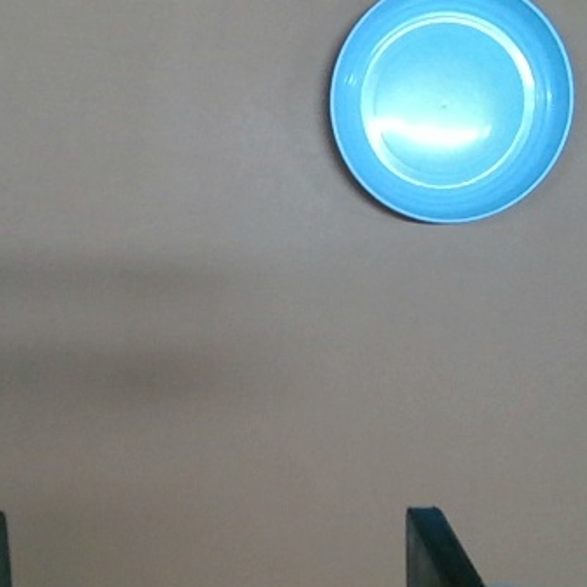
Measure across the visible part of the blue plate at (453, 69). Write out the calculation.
Real size ≈ 19.6 cm
Edge pixels: (331, 99), (572, 99)
Apparent size = 572 - 331 = 241 px
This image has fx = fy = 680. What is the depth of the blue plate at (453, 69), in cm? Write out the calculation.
Distance = focal length · real size / apparent size = 680 · 19.6 / 241 = 55.3 cm
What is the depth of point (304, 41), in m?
0.563
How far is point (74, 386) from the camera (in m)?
0.595
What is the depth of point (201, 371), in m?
0.593
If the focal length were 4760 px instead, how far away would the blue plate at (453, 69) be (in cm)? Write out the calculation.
Distance = focal length · real size / apparent size = 4760 · 19.6 / 241 = 387.1 cm
